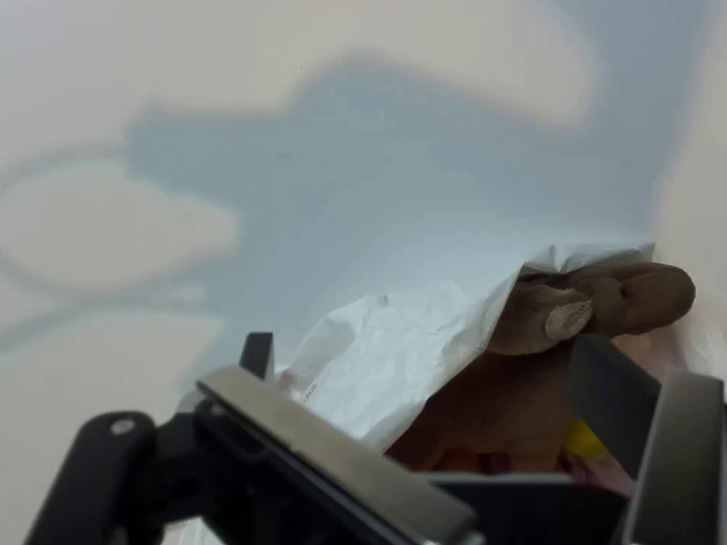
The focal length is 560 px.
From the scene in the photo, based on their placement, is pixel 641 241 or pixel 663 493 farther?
pixel 641 241

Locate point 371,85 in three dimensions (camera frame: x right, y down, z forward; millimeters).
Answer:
(4, -110, 327)

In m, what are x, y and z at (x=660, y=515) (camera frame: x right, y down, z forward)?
(0.041, 0.033, 0.080)

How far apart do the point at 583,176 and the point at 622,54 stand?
71 mm

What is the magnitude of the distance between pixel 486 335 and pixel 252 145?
0.17 m

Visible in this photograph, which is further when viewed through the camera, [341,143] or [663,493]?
[341,143]

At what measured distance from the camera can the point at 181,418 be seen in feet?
0.36

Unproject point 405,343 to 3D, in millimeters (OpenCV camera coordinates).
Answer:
(21, 36, 287)

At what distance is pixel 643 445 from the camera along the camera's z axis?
0.438ft

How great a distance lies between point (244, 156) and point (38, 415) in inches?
8.92

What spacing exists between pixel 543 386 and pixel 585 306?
56 millimetres

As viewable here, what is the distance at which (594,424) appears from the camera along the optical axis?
15.5 centimetres

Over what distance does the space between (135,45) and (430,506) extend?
12.62 inches

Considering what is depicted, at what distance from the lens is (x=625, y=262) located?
338 mm

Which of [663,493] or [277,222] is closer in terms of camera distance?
[663,493]

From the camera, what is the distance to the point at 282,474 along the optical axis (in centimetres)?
8.8

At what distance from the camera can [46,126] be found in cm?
32.0

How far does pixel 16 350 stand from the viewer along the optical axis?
351 mm

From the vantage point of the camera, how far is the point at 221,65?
12.56 inches

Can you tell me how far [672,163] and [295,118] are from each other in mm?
226

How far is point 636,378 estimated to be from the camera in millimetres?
139
